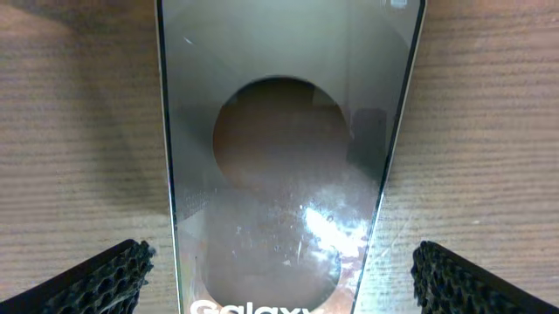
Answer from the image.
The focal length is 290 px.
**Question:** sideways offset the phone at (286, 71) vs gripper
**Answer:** right: 2 millimeters

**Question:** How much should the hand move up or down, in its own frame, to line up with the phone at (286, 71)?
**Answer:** up: 57 millimeters

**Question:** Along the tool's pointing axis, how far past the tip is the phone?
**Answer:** 25 millimeters

